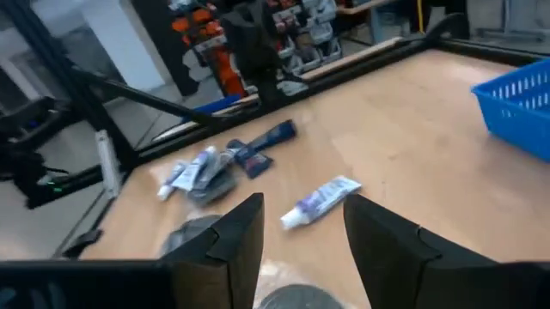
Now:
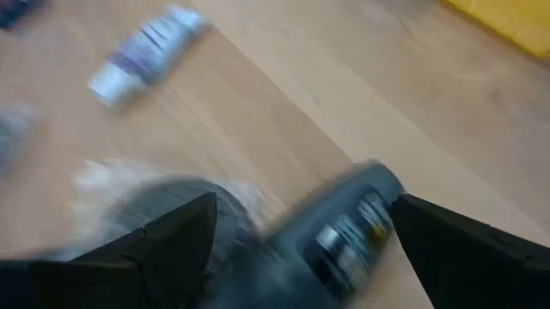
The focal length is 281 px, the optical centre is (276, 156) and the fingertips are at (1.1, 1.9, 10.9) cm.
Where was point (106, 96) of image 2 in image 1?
[286, 224]
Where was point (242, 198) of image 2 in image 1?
out of view
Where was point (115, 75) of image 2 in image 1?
[295, 214]
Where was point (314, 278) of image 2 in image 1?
out of view
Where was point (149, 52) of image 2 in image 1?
[318, 202]
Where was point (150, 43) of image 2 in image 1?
[320, 197]
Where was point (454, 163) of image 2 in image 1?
out of view
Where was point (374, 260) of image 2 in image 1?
out of view
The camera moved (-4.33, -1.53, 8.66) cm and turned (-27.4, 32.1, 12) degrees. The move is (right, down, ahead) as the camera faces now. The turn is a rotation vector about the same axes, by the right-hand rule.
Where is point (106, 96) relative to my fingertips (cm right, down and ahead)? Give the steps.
Same point in image 1: (286, 224)
Lens distortion: small
Without the rotation = (286, 224) rotated by (27.4, -32.1, -12) degrees = (112, 99)
Disparity in x = 112 - 106 = 6 px, too small to triangulate
Depth ≈ 17.8 cm
Right of the camera = (x - centre x) * depth / focal length = (106 - 276) * 17.8 / 281 = -10.8 cm
Down from the camera = (y - centre y) * depth / focal length = (96 - 156) * 17.8 / 281 = -3.8 cm
Offset = (right, down, depth) - fingertips = (-10.8, -3.8, 17.8) - (1.1, 1.9, 10.9) = (-11.9, -5.7, 6.9) cm
Between the fingers? no
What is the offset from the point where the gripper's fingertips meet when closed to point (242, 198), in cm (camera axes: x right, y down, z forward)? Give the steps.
Same point in image 1: out of view, so can't triangulate
Depth ≈ 15.2 cm
Right of the camera = (x - centre x) * depth / focal length = (242 - 276) * 15.2 / 281 = -1.8 cm
Down from the camera = (y - centre y) * depth / focal length = (198 - 156) * 15.2 / 281 = 2.3 cm
Offset = (right, down, depth) - fingertips = (-1.8, 2.3, 15.2) - (1.1, 1.9, 10.9) = (-2.9, 0.4, 4.3) cm
Between the fingers? no
